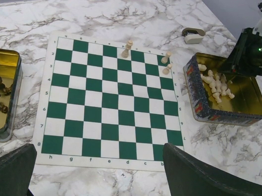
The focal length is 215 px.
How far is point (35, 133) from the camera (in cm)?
40.5
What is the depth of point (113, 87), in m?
0.49
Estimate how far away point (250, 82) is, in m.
0.56
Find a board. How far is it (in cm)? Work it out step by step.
Pixel: (110, 98)
Edges: (39, 97), (183, 107)
Size in pixels = sqrt((183 - 39)^2 + (107 - 97)^2) = 144 px
Real size ≈ 33.1 cm
Depth = focal length * real size / size in pixels = 215 * 33.1 / 144 = 49.4 cm
